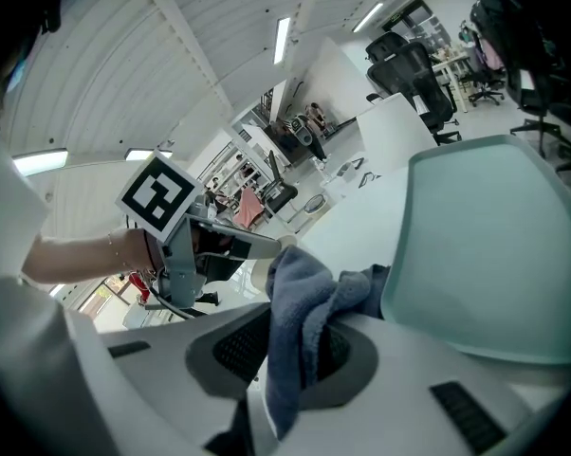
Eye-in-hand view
what is distance of the spot at pixel 282,199 to the camera
a. 170 cm
b. 65 cm
c. 105 cm
Answer: a.
please estimate depth for the spot at pixel 371,138
a. 69 cm
b. 32 cm
Answer: b.
4.9 cm — is the spot at pixel 408,297 closer than that to the camera?
a. Yes
b. No
Answer: b.
Find which of the spot at pixel 198,122 and the dark blue cloth located at 297,294 lies farther from the camera.
a. the dark blue cloth located at 297,294
b. the spot at pixel 198,122
Answer: b.
